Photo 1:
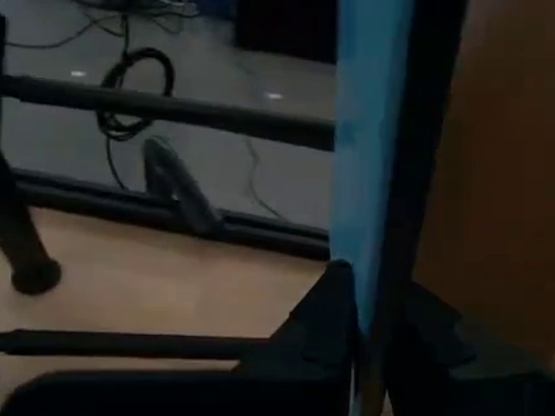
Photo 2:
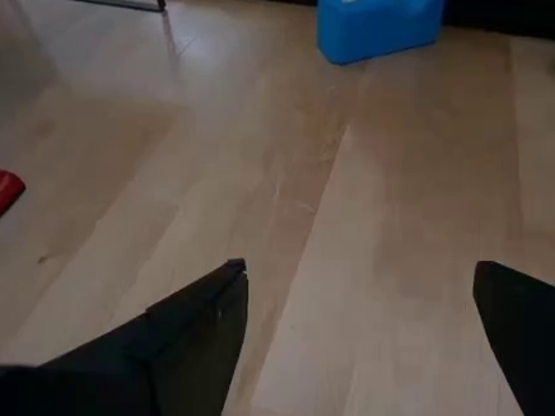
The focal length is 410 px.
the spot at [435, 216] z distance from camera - 25.7 cm.
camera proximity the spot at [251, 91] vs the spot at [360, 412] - The spot at [360, 412].
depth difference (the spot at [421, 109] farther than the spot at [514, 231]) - 8.2 cm.
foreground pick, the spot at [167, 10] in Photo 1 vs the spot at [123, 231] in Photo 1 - The spot at [123, 231] in Photo 1.
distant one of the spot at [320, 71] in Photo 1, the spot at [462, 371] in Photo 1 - The spot at [320, 71] in Photo 1.
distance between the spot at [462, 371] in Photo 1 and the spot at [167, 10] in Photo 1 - 214.1 cm.
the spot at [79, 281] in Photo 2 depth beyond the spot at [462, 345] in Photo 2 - 4.3 cm.
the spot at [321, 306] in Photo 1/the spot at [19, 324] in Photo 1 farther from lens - The spot at [19, 324] in Photo 1.
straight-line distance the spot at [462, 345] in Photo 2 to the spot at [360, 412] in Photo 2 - 6.4 cm.
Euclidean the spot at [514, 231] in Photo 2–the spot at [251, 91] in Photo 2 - 23.4 cm.
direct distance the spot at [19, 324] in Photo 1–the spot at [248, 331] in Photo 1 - 15.1 cm.
